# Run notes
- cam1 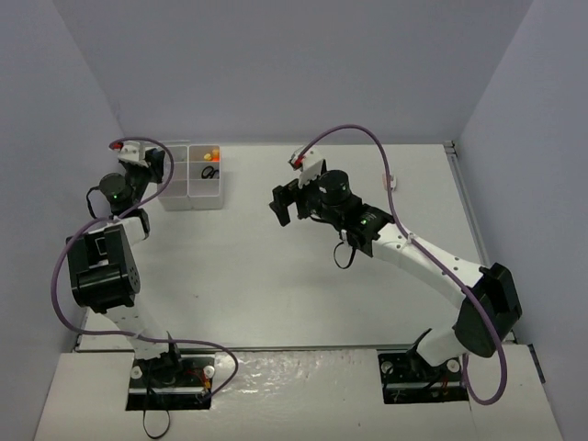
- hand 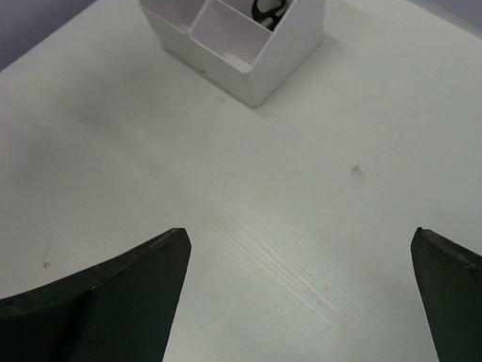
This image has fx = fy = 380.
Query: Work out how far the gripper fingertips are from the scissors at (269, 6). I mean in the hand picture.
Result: Approximately 14 inches.
